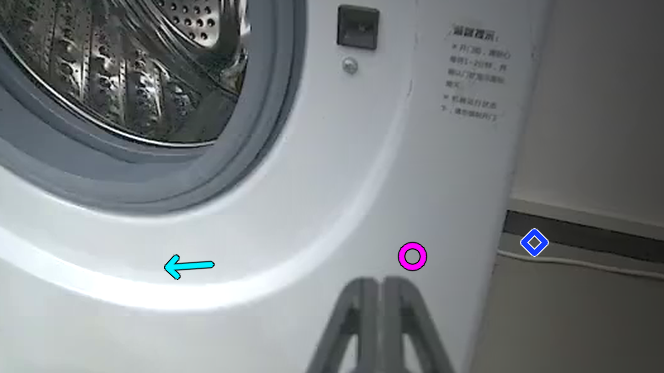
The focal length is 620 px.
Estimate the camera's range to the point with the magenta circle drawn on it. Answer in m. 0.383 metres.
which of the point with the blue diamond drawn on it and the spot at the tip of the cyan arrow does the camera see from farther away The point with the blue diamond drawn on it.
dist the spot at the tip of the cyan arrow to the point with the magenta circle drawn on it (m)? 0.217 metres.
